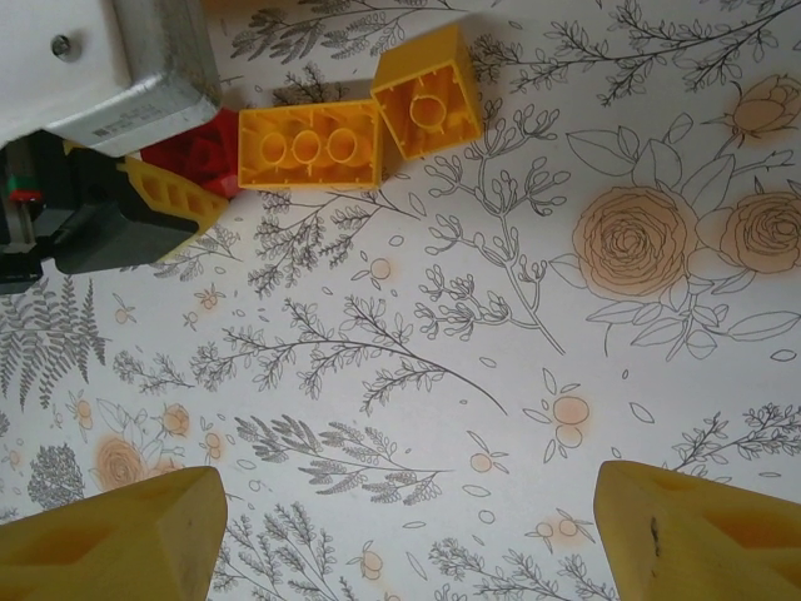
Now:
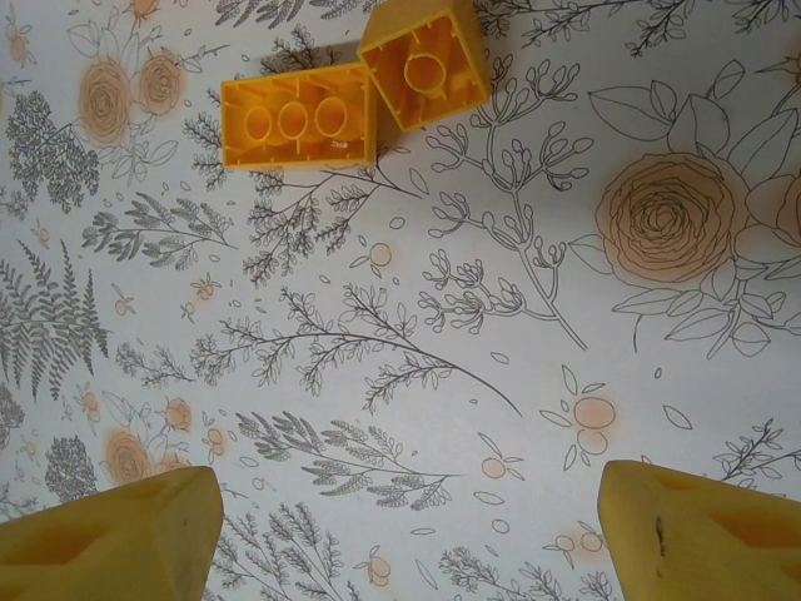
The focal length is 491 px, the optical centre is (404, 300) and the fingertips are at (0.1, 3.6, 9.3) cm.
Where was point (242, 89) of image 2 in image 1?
[258, 117]
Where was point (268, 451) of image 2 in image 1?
[266, 453]
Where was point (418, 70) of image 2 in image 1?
[422, 109]
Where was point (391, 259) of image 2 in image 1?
[390, 273]
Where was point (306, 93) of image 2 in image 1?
[318, 123]
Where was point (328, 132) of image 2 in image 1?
[339, 158]
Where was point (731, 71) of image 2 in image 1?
[682, 122]
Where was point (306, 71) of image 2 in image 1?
[320, 104]
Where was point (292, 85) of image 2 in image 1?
[305, 116]
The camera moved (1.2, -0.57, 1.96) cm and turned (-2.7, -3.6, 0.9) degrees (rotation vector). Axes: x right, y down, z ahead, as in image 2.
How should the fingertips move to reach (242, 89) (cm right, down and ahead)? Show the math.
In image 1: (258, 117)
Lens distortion: small
Without the rotation = (258, 117) rotated by (2.7, 3.6, -0.9) degrees = (286, 96)
Parallax in x = 286 - 242 = 44 px
Pixels from centre = 286 - 404 = -118 px
Depth = (focal length × move right - pixels from centre × move ahead) / parallax = (491 × 1.2 - (-118) × 1.96) / 44 = (589.2 - (-231.28)) / 44 = 820.48 / 44 = 18.6 cm
Right of the camera = (x - centre x) × depth / focal length = (242 - 404) × 18.6 / 491 = -6.1 cm
Down from the camera = (y - centre y) × depth / focal length = (89 - 300) × 18.6 / 491 = -8.0 cm
From the fingertips = (right, down, depth) - fingertips = (-6.1, -8.0, 18.6) - (0.1, 3.6, 9.3) = (-6.2, -11.6, 9.3) cm
Is that point where the fingertips would close? no
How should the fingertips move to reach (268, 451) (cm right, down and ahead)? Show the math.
In image 1: (266, 453)
Lens distortion: small
Without the rotation = (266, 453) rotated by (2.7, 3.6, -0.9) degrees = (303, 428)
Parallax in x = 303 - 268 = 35 px
Pixels from centre = 303 - 404 = -101 px
Depth = (focal length × move right - pixels from centre × move ahead) / parallax = (491 × 1.2 - (-101) × 1.96) / 35 = (589.2 - (-197.96)) / 35 = 787.16 / 35 = 22.5 cm
Right of the camera = (x - centre x) × depth / focal length = (268 - 404) × 22.5 / 491 = -6.2 cm
Down from the camera = (y - centre y) × depth / focal length = (451 - 300) × 22.5 / 491 = 6.9 cm
From the fingertips = (right, down, depth) - fingertips = (-6.2, 6.9, 22.5) - (0.1, 3.6, 9.3) = (-6.3, 3.3, 13.2) cm
Is that point where the fingertips would close? no
